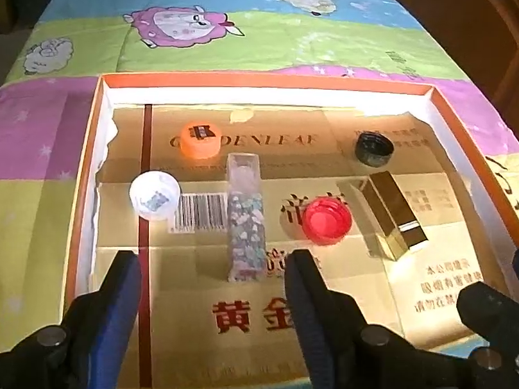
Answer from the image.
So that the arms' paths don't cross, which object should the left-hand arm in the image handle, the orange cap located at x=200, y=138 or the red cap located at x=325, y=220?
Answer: the orange cap
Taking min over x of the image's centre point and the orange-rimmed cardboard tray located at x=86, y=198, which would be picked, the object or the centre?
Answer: the object
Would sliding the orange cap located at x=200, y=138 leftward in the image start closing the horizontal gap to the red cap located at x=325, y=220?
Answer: no
